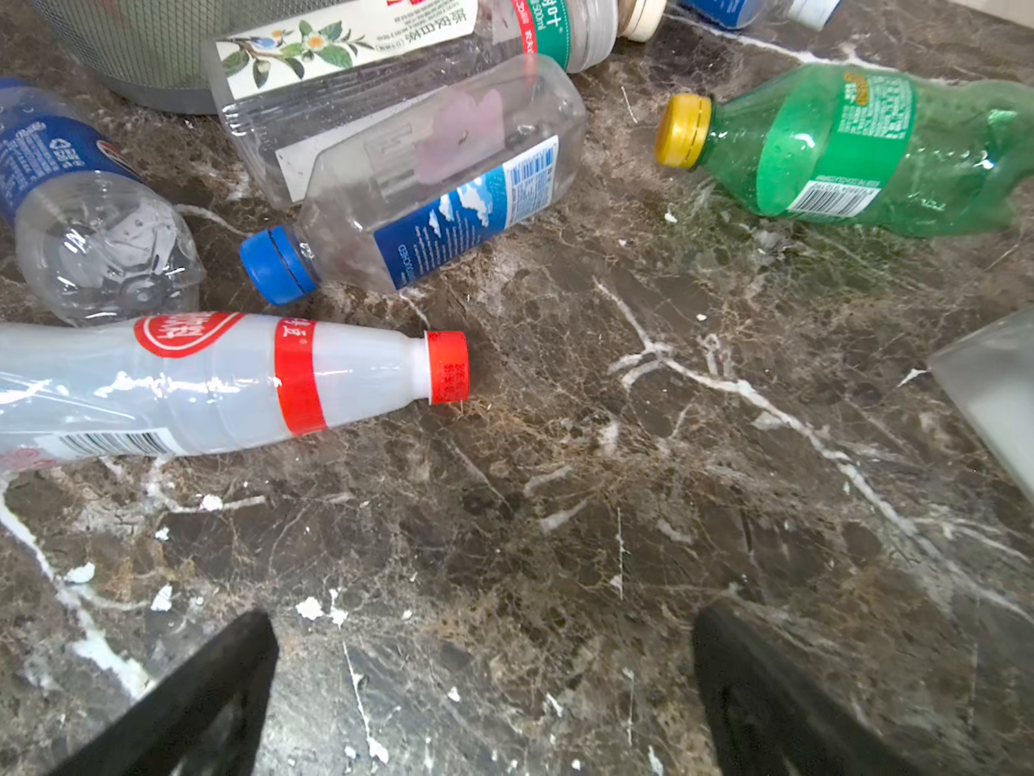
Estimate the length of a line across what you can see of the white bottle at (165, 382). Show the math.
Actual size ~ 4.9 cm
Edge pixels: (162, 315), (169, 454)
Apparent size = sqrt((169 - 162)**2 + (454 - 315)**2) = 139 px
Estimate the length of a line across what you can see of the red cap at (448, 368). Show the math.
Actual size ~ 2.8 cm
Edge pixels: (446, 332), (451, 401)
Apparent size = sqrt((451 - 446)**2 + (401 - 332)**2) = 69 px
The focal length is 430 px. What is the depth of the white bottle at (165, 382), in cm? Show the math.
Depth = focal length * actual size / apparent size = 430 * 4.9 / 139 = 15.2 cm
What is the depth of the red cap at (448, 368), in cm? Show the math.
Depth = focal length * actual size / apparent size = 430 * 2.8 / 69 = 17.4 cm
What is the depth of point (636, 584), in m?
0.183
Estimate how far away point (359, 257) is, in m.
0.186
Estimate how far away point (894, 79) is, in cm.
18.4
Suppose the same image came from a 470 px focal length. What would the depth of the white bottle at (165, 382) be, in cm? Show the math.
Depth = focal length * actual size / apparent size = 470 * 4.9 / 139 = 16.6 cm
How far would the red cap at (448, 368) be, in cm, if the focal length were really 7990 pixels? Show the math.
Depth = focal length * actual size / apparent size = 7990 * 2.8 / 69 = 324.2 cm
